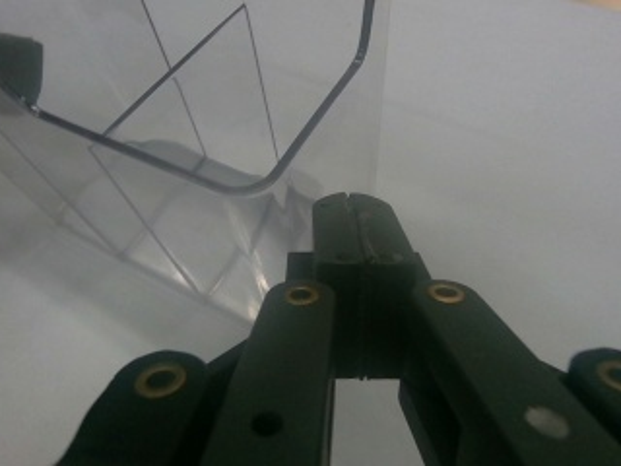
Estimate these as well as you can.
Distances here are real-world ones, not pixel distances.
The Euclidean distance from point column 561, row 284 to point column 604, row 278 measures 1.6 centimetres.
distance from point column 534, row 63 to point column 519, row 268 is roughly 12.4 centimetres
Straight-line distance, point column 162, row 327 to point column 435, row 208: 11.4 centimetres.
